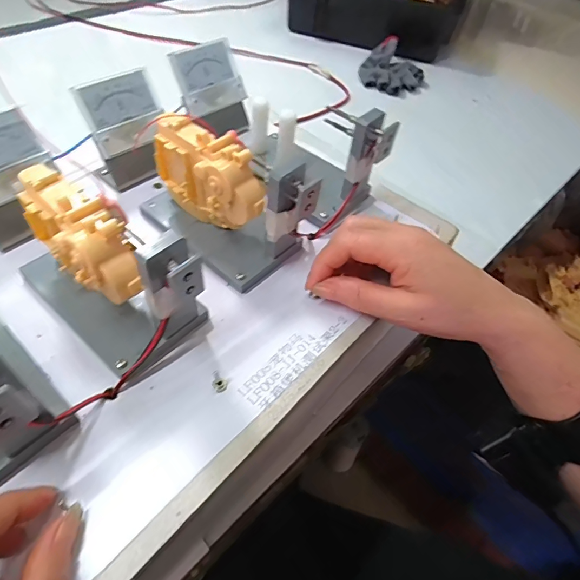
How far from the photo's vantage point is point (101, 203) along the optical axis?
0.24 m

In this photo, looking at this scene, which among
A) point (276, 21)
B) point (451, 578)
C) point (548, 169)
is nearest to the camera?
point (451, 578)

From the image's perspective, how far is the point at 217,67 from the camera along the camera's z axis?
0.40 meters

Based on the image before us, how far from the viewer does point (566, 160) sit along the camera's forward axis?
612 mm

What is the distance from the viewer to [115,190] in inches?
14.38

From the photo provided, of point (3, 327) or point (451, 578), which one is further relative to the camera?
point (451, 578)

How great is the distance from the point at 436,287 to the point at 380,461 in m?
0.86

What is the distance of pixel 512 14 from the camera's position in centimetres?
119.9

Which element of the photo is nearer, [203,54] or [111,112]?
[111,112]

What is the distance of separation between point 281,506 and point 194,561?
0.723 ft

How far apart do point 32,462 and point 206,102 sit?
0.32 metres

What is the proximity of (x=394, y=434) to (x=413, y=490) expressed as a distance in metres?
0.26

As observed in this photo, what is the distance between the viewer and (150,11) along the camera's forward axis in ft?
2.48

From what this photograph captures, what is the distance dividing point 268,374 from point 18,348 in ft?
0.52

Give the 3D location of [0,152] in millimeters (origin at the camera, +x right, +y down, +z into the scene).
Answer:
(-204, -97, 296)

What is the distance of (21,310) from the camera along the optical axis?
0.28m

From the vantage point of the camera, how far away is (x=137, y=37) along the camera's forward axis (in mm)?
706

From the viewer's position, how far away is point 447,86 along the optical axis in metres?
0.71

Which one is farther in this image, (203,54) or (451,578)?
(451,578)

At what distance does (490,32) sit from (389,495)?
4.420 feet

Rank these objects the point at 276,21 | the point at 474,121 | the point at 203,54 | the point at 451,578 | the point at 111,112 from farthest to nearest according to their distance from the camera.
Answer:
1. the point at 276,21
2. the point at 474,121
3. the point at 451,578
4. the point at 203,54
5. the point at 111,112

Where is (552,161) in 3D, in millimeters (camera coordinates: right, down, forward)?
(376, -184, 604)

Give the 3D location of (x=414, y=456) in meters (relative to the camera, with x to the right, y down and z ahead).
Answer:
(0.237, 0.316, 0.802)
